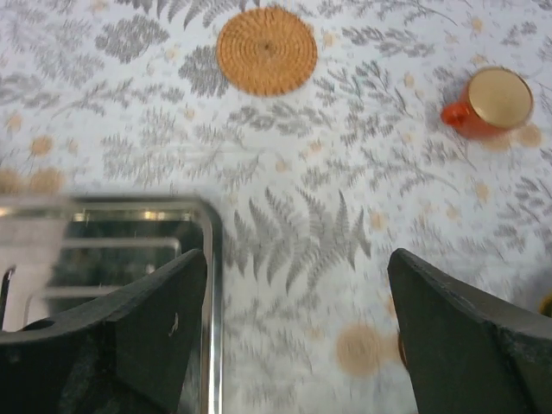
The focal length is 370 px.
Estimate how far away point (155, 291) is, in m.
0.101
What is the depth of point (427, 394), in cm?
11.0
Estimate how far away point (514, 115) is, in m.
0.345
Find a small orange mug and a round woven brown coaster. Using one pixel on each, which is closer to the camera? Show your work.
Small orange mug: pixel (490, 111), depth ≈ 34.4 cm
Round woven brown coaster: pixel (266, 43), depth ≈ 39.7 cm
Compare the depths: 34.4 < 39.7
Answer: small orange mug
